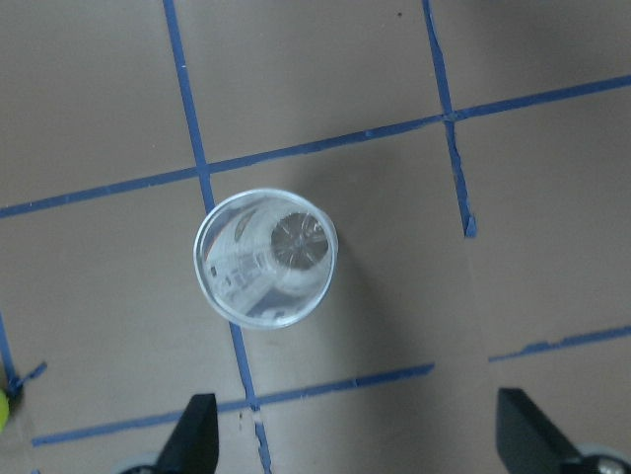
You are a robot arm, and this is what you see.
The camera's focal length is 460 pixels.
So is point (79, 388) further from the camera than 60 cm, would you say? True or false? False
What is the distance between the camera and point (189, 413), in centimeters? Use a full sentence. The camera sees point (189, 413) at a depth of 13.2 cm.
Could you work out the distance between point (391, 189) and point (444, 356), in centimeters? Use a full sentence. A string stretched from point (391, 189) to point (444, 356) would measure 17.3 cm.
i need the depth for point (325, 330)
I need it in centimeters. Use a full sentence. Point (325, 330) has a depth from the camera of 45.2 cm.
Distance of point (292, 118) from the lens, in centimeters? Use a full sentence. The distance from the camera to point (292, 118) is 44.5 cm.
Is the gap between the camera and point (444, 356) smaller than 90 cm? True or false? True
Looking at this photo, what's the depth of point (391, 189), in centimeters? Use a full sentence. Point (391, 189) appears at a camera distance of 44.5 cm.
